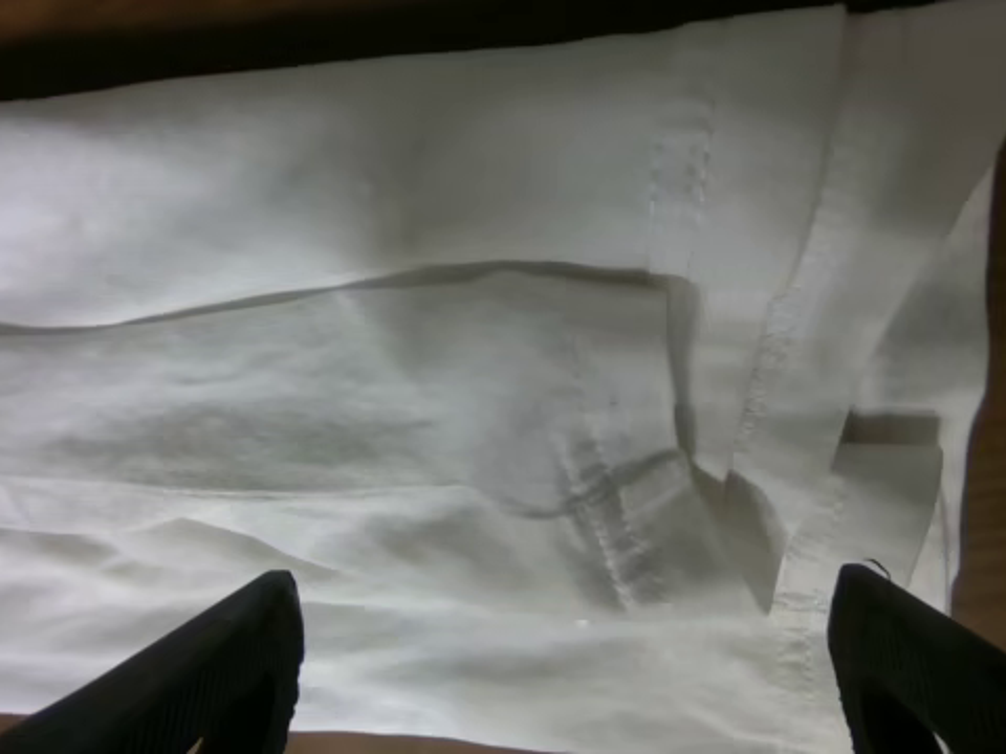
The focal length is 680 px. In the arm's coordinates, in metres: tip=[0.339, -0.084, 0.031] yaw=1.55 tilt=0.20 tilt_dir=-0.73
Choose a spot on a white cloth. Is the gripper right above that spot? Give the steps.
White cloth: pixel (325, 304)
Spot straight below the gripper: (576, 518)
Error right in the picture ≈ -0.043 m
Error up in the picture ≈ 0.030 m
Picture right, in the arm's axes = (cos(yaw), sin(yaw)) = (cos(1.55), sin(1.55)) = (0.021, 1.000)
Picture up, in the arm's axes = (-sin(yaw), cos(yaw)) = (-1.000, 0.021)
Move = error right × picture right + error up × picture up = -0.043 × (0.021, 1.000) + 0.030 × (-1.000, 0.021) = (-0.031, -0.042) m
Target = tip + move = (0.339, -0.084) + (-0.031, -0.042) = (0.308, -0.126) m
Distance to move = √((-0.031)² + (-0.042)²) = 0.052 m
Lined up (within 0.02 m)? 0.052 ≥ 0.02, so no
